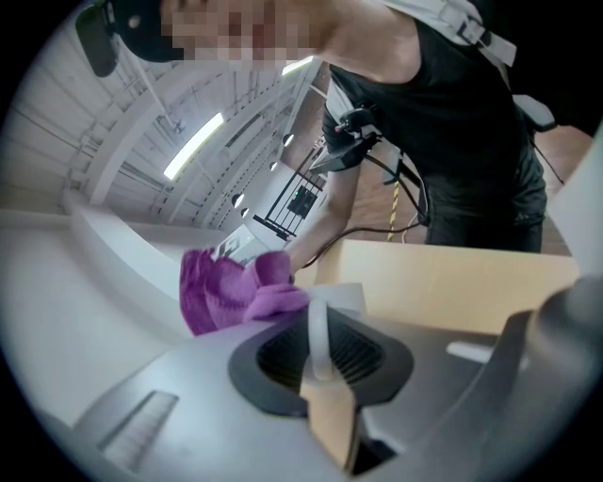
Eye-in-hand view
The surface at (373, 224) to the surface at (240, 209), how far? 408 centimeters
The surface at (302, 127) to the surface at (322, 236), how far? 524 centimeters
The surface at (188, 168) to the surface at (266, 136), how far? 263 centimeters
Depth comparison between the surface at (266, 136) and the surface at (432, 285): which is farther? The surface at (266, 136)
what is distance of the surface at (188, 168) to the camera 211 centimeters
